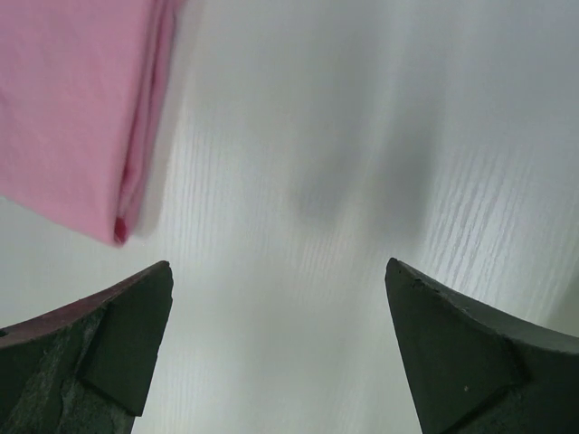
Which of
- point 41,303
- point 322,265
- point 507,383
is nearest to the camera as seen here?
point 507,383

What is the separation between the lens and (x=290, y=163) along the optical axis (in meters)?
0.23

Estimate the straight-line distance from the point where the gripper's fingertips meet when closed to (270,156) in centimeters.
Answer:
10.6

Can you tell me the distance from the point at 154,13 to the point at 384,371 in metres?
0.28

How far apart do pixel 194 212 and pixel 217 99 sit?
0.08 metres

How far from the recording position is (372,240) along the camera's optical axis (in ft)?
0.74

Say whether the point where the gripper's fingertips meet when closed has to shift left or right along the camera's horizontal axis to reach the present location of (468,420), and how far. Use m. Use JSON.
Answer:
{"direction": "right", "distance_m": 0.046}

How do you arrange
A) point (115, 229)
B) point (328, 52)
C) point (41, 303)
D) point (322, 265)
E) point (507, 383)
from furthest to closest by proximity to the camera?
1. point (41, 303)
2. point (115, 229)
3. point (322, 265)
4. point (328, 52)
5. point (507, 383)

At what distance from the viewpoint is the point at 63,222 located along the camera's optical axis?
10.89 inches

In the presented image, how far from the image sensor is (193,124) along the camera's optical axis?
246 millimetres

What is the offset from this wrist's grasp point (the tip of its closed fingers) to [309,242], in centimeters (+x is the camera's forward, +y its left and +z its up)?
(9.0, -1.7, 0.5)

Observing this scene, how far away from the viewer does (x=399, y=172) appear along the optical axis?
213mm

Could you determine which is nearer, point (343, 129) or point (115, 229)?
point (343, 129)

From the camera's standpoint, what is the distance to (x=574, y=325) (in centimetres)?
20.2

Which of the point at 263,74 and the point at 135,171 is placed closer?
the point at 263,74

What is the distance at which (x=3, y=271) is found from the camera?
33.5 centimetres

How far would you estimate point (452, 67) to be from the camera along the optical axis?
0.19 m

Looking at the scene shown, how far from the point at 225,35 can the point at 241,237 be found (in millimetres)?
134

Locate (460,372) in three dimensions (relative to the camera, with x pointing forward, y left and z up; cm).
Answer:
(8.7, -4.3, -3.8)

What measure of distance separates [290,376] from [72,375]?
212 millimetres

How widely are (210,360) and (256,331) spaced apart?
0.05 metres

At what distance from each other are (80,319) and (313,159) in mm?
169

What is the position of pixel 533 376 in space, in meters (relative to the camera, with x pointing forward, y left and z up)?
(0.062, -0.043, -0.028)

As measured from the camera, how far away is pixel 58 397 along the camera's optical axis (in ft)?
0.24

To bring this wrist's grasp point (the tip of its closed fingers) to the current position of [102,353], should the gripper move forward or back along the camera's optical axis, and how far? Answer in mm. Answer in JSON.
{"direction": "back", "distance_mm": 60}

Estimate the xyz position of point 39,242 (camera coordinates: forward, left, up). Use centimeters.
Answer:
(31.3, 22.3, -2.0)

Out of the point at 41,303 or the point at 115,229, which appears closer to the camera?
the point at 115,229
